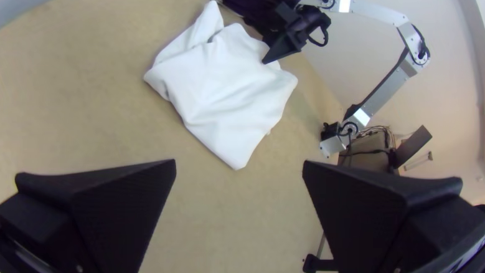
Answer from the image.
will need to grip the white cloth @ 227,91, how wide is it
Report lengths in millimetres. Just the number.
242
